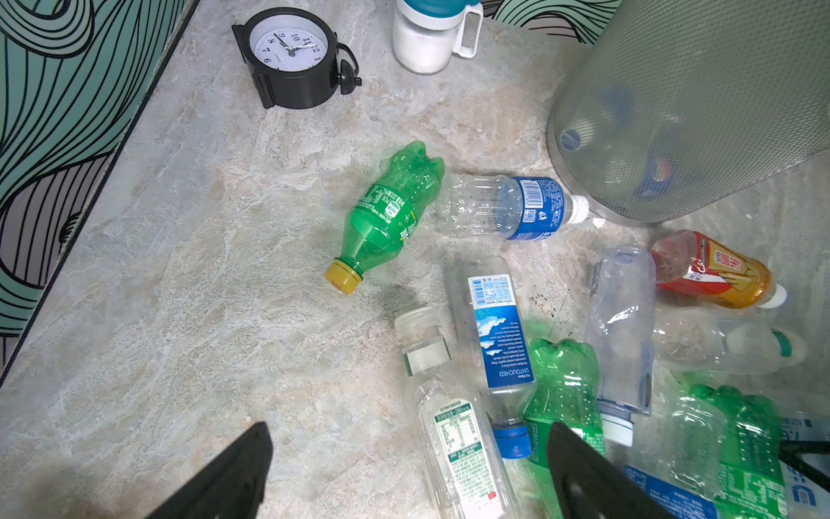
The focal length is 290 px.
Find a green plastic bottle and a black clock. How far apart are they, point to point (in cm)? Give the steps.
Green plastic bottle: pixel (381, 220), depth ≈ 26.2 cm
Black clock: pixel (286, 42), depth ≈ 33.7 cm
Offset in the image plane ≈ 23.5 cm
Depth offset = 33.7 − 26.2 = 7.5 cm
Total distance = √(offset in the image plane² + depth offset²) = √(23.5² + 7.5²) = 24.7 cm
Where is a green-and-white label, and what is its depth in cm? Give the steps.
Position in the image: (471, 469)
Opposite edges: (450, 466), (486, 456)
Size in pixels = √((486 − 450)² + (466 − 456)²) = 37 px
Real size ≈ 2.8 cm
Distance = focal length × real size ÷ size in pixels = 290 × 2.8 ÷ 37 = 21.9 cm
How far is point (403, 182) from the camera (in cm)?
27.7
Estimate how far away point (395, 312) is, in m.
0.300
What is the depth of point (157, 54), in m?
0.396
